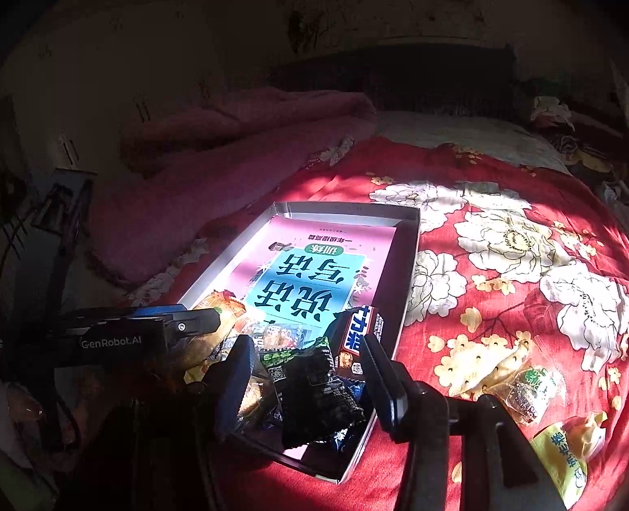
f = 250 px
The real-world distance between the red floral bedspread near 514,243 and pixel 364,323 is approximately 9 in.
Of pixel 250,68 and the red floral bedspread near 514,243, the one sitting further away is pixel 250,68.
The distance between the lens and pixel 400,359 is 7 in.
